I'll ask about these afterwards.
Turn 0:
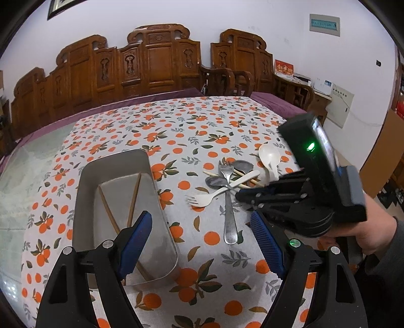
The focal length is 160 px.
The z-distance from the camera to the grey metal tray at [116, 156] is 240 mm.
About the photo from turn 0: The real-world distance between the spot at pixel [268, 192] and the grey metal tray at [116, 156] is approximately 249 mm.
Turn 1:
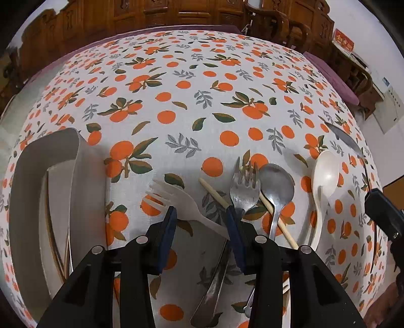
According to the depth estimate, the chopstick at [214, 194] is 141 mm from the camera.
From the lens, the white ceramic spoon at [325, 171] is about 141 mm away.
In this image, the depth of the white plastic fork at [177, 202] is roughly 135 mm.
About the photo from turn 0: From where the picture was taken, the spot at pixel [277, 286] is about 141 mm away.
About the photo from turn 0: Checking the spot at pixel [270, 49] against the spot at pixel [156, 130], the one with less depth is the spot at pixel [156, 130].
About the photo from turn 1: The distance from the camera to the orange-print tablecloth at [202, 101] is 188 mm.
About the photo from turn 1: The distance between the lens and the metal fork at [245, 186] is 130 mm.
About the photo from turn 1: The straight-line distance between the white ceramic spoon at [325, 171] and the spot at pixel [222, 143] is 130 mm.
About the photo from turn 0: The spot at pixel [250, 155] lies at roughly 341 mm from the camera.
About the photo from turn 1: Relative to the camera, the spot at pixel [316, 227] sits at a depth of 125 mm.
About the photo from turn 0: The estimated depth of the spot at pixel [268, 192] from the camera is 198 mm.
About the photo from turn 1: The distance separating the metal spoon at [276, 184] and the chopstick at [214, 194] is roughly 63 mm.
